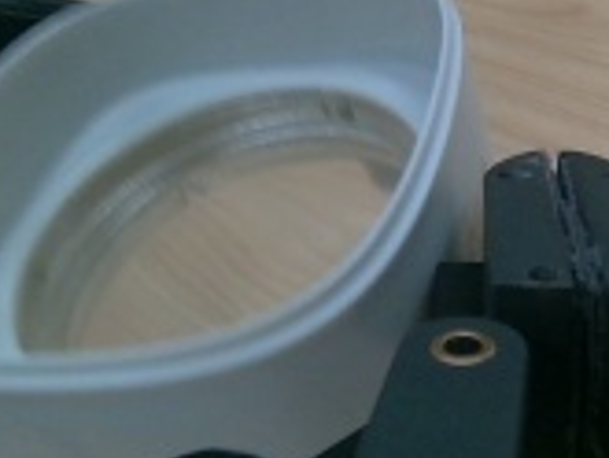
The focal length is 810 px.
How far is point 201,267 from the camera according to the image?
0.798 feet

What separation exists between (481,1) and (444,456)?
0.866ft

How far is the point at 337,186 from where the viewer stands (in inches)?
9.75

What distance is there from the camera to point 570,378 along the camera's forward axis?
0.261 ft

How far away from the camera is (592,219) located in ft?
0.292

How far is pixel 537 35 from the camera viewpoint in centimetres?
27.0

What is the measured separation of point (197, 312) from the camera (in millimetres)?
231

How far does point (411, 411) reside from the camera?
0.212ft

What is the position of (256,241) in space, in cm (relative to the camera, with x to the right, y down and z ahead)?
(-1.3, 0.4, 24.3)

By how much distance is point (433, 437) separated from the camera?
0.200ft

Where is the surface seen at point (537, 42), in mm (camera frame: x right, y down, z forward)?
(80, -65, 266)

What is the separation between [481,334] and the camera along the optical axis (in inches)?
2.89

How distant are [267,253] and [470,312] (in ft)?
0.499

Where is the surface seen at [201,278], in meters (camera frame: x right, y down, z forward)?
(-0.028, 0.014, 0.240)
